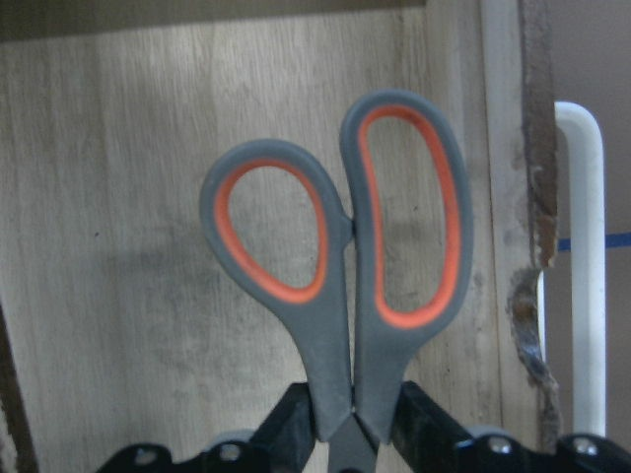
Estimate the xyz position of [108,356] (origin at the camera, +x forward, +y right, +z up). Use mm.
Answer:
(219, -99, -57)

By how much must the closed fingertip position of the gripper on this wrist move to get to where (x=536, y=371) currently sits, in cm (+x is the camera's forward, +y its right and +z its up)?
(0.8, 6.9, 0.8)

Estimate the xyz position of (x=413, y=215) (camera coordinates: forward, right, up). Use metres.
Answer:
(0.219, 0.046, 0.011)

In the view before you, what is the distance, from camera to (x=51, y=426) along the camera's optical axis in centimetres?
22.1

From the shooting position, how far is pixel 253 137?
0.695 ft

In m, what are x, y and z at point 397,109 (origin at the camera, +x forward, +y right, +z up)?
(0.139, 0.025, 0.039)

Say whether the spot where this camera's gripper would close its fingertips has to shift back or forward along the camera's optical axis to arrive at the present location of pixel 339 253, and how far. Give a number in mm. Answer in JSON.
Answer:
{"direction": "back", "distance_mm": 21}

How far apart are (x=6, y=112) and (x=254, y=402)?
177mm

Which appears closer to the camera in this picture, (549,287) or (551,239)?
(551,239)

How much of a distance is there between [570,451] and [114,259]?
192 mm

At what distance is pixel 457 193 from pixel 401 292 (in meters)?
0.09

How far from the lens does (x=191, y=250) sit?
0.22m

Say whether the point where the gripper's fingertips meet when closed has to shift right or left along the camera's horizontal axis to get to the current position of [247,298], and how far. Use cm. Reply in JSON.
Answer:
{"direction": "left", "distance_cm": 4.5}

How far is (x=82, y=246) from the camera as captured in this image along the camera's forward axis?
8.38 inches

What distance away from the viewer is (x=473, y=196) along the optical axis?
201mm

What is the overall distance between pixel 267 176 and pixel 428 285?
9.4 cm

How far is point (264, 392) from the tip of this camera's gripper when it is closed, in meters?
0.08

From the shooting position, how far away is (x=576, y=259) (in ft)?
0.66

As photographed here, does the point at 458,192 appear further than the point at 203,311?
No

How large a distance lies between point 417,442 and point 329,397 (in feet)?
0.10

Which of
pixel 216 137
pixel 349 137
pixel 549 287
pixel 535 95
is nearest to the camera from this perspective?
pixel 349 137

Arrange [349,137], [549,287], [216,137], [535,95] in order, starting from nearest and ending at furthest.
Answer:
[349,137] < [535,95] < [216,137] < [549,287]

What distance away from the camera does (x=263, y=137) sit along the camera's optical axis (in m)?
0.21

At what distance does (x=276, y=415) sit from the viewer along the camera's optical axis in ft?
0.43

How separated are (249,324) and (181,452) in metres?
0.07

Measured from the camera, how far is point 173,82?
208mm

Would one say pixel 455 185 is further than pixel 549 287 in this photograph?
No
